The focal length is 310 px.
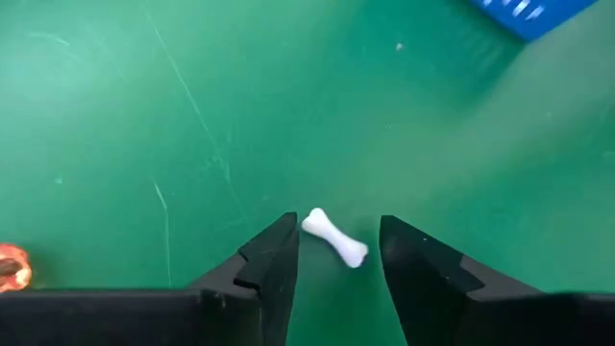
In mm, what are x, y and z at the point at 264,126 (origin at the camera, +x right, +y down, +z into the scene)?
(-20, -20, 133)

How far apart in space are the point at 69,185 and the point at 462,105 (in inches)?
6.74

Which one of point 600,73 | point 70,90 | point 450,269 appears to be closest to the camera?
point 450,269

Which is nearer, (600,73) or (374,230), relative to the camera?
(374,230)

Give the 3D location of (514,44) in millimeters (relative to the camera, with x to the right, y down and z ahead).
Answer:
(114, -72, 173)

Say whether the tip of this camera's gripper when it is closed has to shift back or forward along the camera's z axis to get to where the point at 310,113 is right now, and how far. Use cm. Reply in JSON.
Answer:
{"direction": "forward", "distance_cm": 2.9}

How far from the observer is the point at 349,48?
155 millimetres

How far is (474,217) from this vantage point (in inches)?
5.18

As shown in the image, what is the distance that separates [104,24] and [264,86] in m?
0.077

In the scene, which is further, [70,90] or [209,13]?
[209,13]

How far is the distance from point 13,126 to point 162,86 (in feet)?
0.180

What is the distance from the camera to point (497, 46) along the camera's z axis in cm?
17.1

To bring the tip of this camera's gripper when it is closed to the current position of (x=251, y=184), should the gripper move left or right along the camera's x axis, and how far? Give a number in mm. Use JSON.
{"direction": "left", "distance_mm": 34}

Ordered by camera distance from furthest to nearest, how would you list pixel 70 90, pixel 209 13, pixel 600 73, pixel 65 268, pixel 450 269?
pixel 600 73, pixel 209 13, pixel 70 90, pixel 65 268, pixel 450 269

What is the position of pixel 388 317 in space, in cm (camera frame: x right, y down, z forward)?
(2.8, 5.2, 11.2)

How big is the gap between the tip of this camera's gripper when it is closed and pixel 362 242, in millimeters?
17

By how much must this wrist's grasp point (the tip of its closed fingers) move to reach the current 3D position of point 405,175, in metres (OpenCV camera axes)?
(0.029, -0.018, 0.025)

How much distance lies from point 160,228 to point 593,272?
0.176 metres

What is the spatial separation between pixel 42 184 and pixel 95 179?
17 millimetres

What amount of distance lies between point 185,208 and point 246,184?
0.024 meters

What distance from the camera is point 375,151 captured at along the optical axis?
0.136 m

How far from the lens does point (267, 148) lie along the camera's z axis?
0.424 ft

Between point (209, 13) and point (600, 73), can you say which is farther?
point (600, 73)

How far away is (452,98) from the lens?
6.02 inches

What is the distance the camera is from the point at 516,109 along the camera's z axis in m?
0.157

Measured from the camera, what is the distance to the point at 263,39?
14.9 cm

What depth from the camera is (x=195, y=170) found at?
121mm
